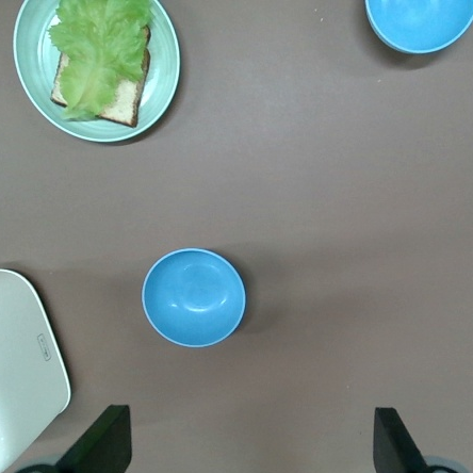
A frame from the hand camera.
The approach-axis offset between the TCP and the blue bowl at pixel (193, 290) is 419 millimetres.
Laterally, the blue bowl at pixel (193, 290) lies away from the gripper tips by 113 millimetres left.
